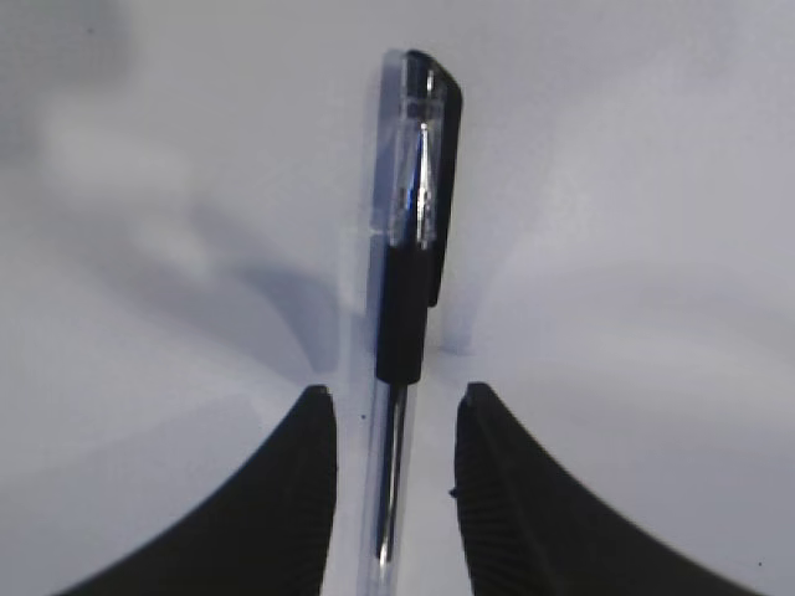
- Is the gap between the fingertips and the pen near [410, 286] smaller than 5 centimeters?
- Yes
